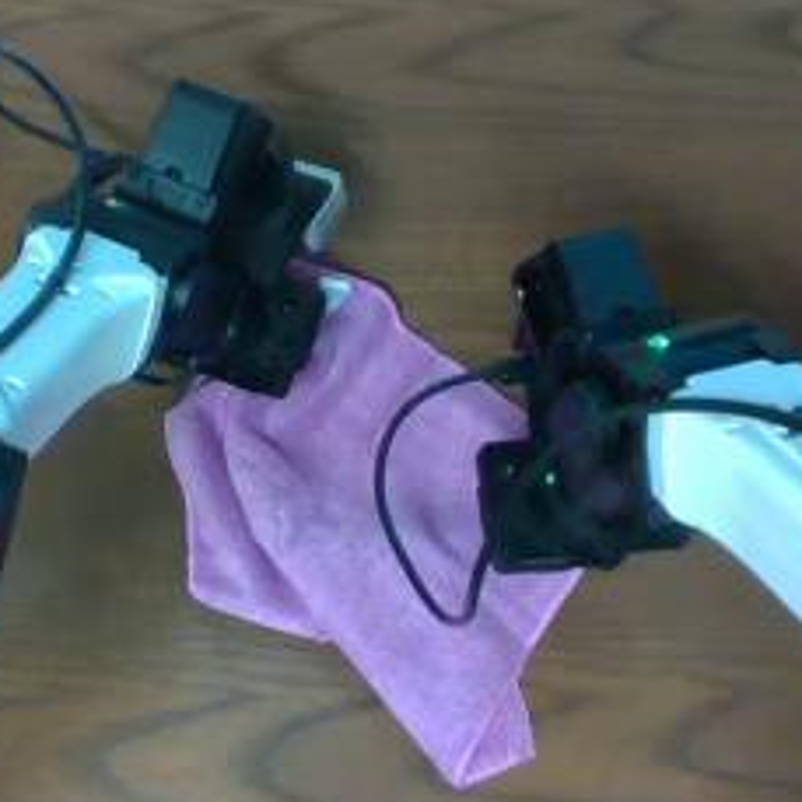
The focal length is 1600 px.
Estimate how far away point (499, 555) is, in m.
0.814
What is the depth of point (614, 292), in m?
0.721
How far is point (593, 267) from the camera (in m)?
0.724
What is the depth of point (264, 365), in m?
0.876
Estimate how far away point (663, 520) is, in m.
0.823
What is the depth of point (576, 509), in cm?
77.4
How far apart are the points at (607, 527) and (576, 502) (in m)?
0.021
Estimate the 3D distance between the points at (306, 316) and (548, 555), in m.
0.183
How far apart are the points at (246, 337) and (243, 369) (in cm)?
2.4
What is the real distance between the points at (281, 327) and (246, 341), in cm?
2.2
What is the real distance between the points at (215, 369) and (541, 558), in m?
0.209
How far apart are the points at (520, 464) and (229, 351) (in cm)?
16.6
